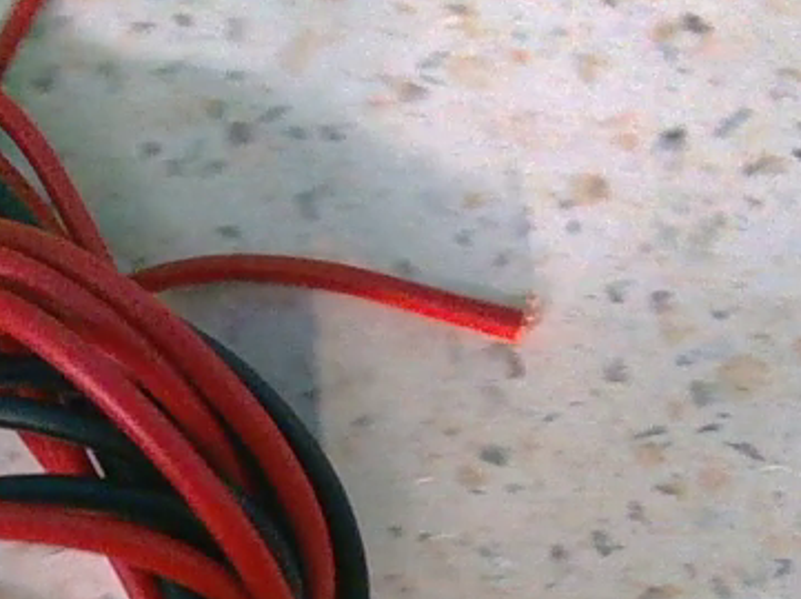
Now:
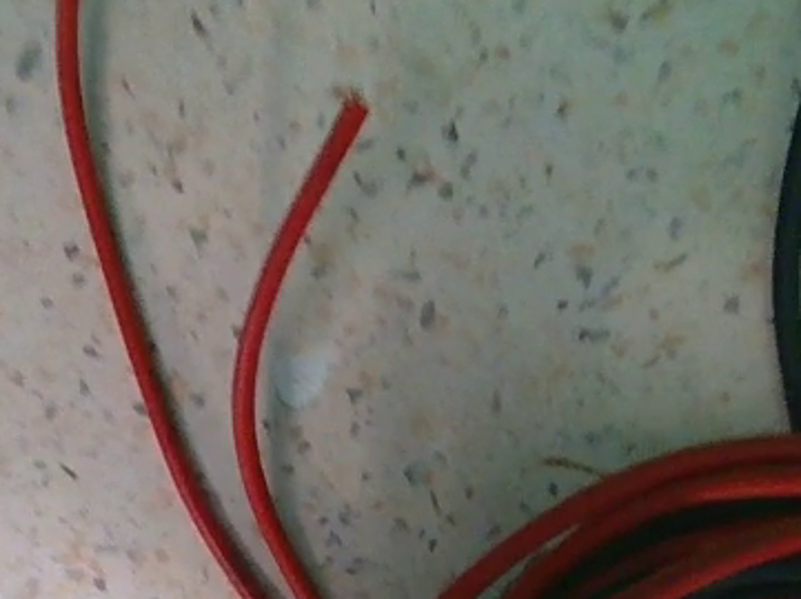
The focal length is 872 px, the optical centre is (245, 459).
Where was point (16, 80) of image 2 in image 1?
out of view
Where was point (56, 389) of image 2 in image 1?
out of view
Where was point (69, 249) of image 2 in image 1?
out of view
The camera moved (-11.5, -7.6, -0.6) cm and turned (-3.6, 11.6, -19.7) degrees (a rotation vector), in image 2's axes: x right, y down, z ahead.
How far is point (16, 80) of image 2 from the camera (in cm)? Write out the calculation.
In image 1: out of view, so can't triangulate
Depth by eye ≈ 13.1 cm
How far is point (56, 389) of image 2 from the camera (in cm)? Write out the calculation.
In image 1: out of view, so can't triangulate
Depth by eye ≈ 13.3 cm
